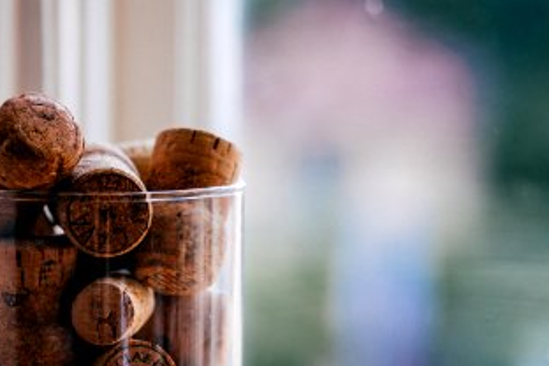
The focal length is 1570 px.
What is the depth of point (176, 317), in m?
0.513
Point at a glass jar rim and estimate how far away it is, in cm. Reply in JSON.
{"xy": [88, 196], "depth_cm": 49.1}
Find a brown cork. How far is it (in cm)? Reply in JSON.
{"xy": [27, 314], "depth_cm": 49.5}
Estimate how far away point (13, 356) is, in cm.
49.5
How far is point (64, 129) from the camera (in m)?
0.492
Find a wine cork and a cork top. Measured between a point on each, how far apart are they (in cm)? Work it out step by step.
Wine cork: at (104, 203), depth ≈ 49.1 cm
Cork top: at (30, 143), depth ≈ 48.5 cm
Offset in the image plane ≈ 2.9 cm
Depth offset = 49.1 − 48.5 = 0.6 cm
Distance = √(offset in the image plane² + depth offset²) = √(2.9² + 0.6²) = 3.0 cm
